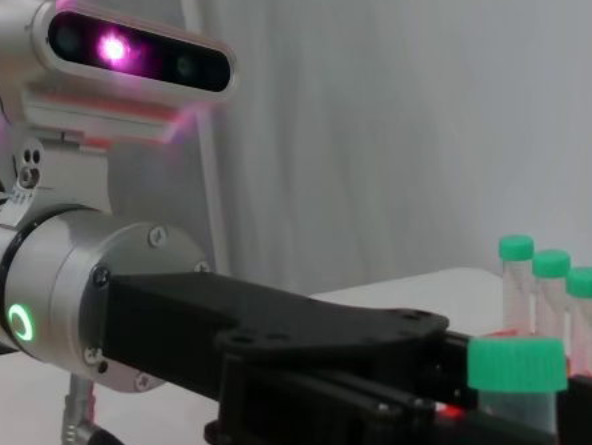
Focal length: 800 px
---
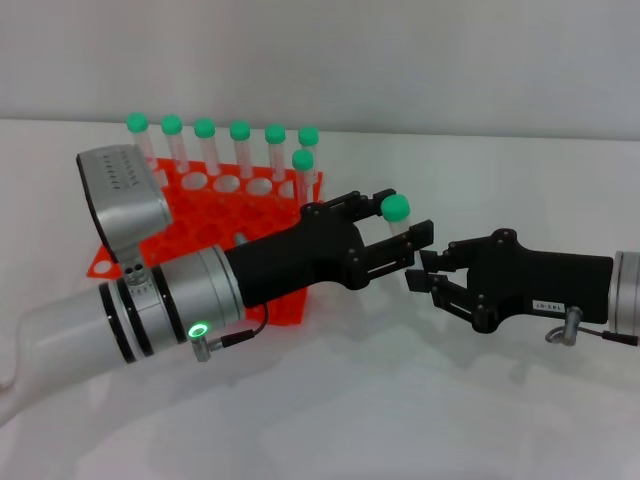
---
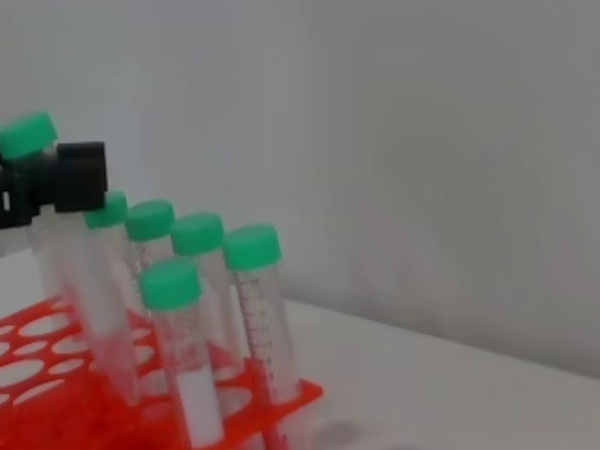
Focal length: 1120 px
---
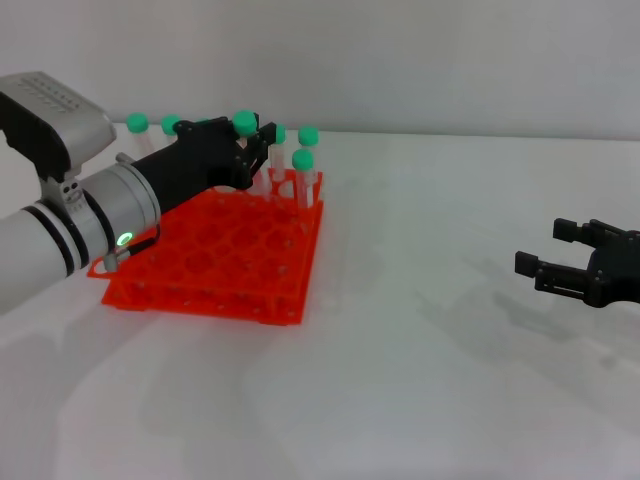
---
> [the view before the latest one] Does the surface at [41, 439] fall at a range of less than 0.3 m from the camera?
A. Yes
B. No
B.
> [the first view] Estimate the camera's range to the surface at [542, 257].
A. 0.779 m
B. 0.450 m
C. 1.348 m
B.
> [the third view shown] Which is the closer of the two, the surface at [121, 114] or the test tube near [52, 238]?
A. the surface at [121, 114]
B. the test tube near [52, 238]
B.
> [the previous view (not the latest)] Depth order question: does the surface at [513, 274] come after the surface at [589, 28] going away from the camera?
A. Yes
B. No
A.
